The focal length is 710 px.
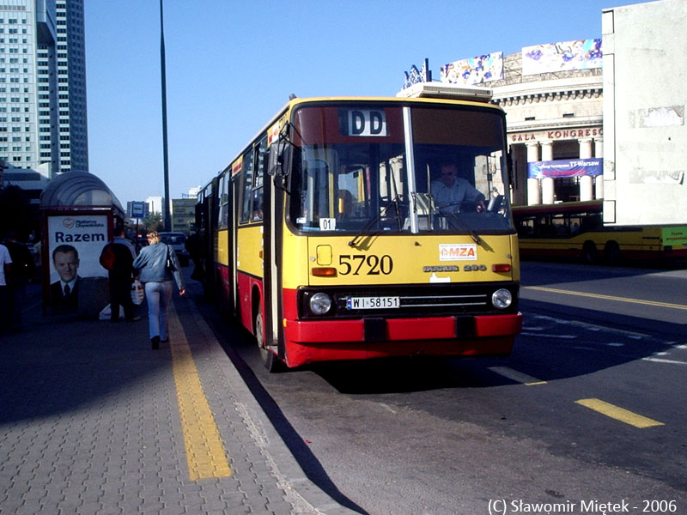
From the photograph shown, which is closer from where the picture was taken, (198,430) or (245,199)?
(198,430)

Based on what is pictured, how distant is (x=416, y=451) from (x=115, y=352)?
5.66 metres

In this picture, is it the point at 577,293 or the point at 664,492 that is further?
the point at 577,293

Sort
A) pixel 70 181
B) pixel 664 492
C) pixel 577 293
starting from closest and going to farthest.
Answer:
pixel 664 492 < pixel 70 181 < pixel 577 293

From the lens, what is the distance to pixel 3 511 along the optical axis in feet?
13.7

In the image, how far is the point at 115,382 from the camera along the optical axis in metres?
7.79

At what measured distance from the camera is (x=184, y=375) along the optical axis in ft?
26.2

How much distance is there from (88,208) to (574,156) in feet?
223

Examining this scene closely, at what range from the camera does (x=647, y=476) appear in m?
4.91

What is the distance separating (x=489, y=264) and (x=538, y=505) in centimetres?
303

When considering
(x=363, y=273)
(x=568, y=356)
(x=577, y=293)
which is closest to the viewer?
(x=363, y=273)

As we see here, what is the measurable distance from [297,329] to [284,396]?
1287mm

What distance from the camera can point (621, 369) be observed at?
867cm

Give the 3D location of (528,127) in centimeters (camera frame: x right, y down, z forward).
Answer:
(1844, -1296, 7100)

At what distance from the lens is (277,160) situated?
6996 mm

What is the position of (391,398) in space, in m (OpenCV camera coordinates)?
(0.50, 1.47, 7.41)

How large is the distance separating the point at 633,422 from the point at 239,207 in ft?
22.0

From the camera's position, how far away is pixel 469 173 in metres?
7.28

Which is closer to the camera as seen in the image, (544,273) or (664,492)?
(664,492)

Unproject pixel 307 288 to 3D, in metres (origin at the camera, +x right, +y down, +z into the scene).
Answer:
(-0.34, 0.29, 6.70)

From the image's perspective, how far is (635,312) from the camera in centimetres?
1405

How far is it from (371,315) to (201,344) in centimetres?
416

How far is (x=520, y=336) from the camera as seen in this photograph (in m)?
11.5
